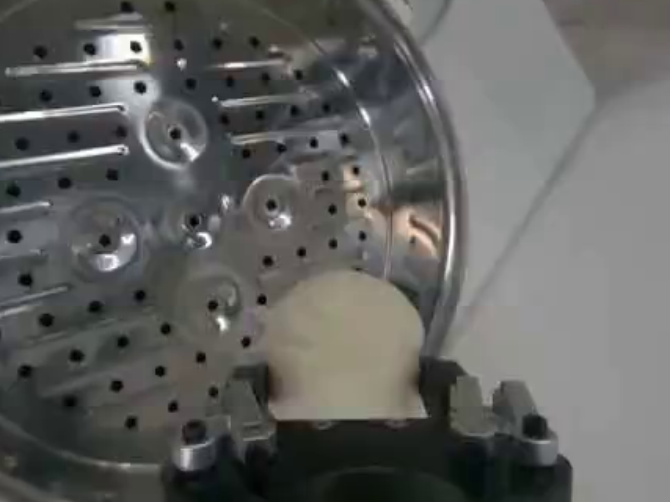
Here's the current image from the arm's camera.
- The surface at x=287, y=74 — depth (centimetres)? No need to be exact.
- 34 centimetres
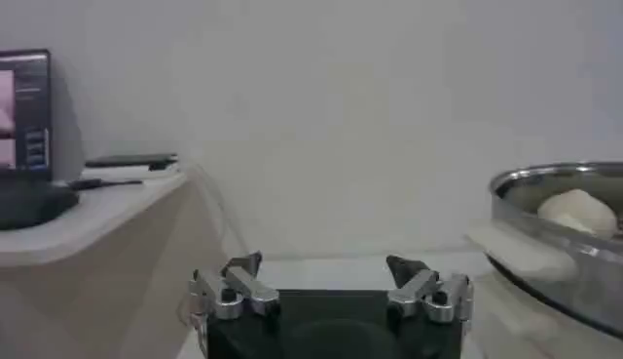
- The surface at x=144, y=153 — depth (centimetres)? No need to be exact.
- 65 centimetres
